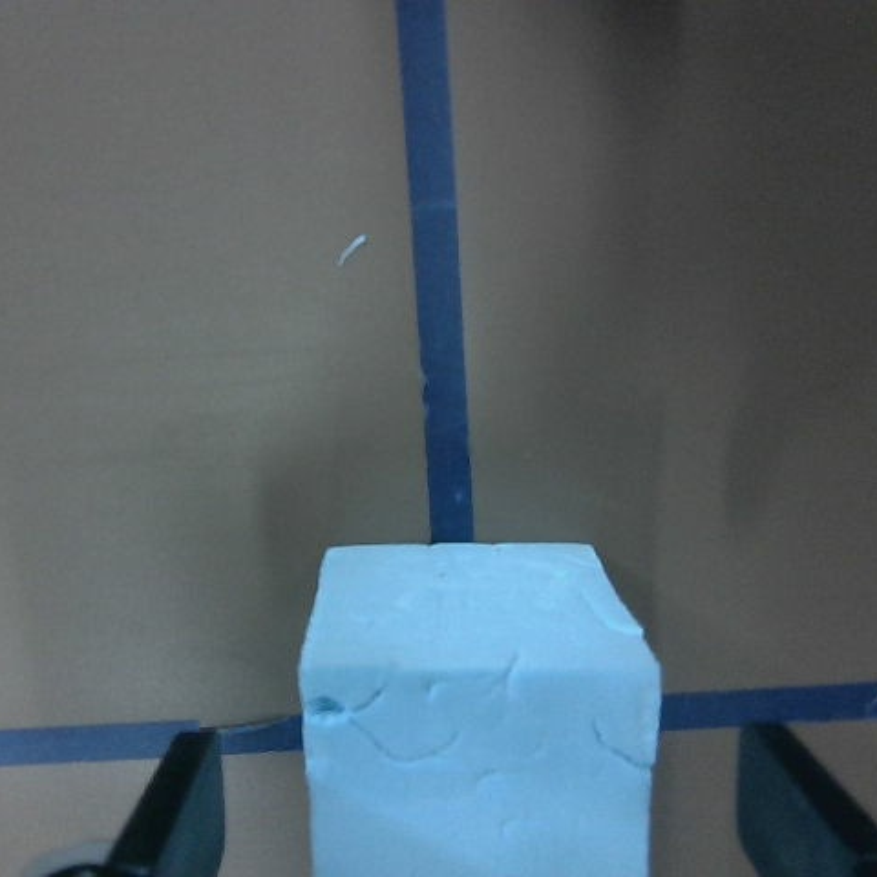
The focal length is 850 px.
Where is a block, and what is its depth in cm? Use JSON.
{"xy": [479, 680], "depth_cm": 13.8}
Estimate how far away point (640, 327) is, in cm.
18.5
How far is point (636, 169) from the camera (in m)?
0.178
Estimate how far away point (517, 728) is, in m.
0.140
